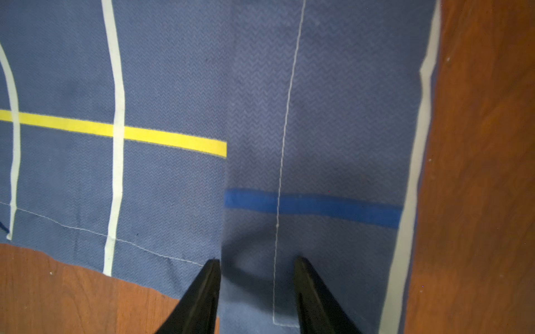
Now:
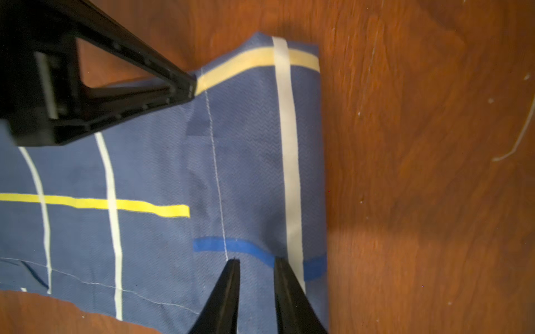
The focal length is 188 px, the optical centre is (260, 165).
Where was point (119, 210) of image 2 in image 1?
[126, 141]
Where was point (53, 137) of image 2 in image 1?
moved
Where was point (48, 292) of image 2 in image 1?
[8, 237]
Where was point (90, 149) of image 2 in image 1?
[96, 55]
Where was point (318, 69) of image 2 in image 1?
out of view
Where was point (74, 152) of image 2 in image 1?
[74, 59]
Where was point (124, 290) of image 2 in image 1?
[119, 239]
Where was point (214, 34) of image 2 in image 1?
out of view
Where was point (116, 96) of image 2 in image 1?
moved
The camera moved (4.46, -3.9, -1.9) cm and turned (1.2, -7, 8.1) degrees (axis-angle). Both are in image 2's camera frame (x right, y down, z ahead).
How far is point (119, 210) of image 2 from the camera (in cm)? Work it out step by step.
Same point in image 1: (126, 141)
Lens distortion: small
Without the rotation = (126, 141) rotated by (-1.2, 7, -8.1) degrees = (157, 163)
Disparity in y = 163 - 210 = -47 px
Pixels from centre = 163 - 165 = -2 px
Depth = (focal length · move down - pixels from centre · move ahead) / disparity = (188 · (-3.9) - (-2) · (-1.9)) / (-47) = (-733.2 - 3.8) / (-47) = -737 / (-47) = 15.7 cm
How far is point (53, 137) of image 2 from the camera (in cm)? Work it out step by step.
Same point in image 1: it moved, so can't triangulate
Depth ≈ 10.1 cm
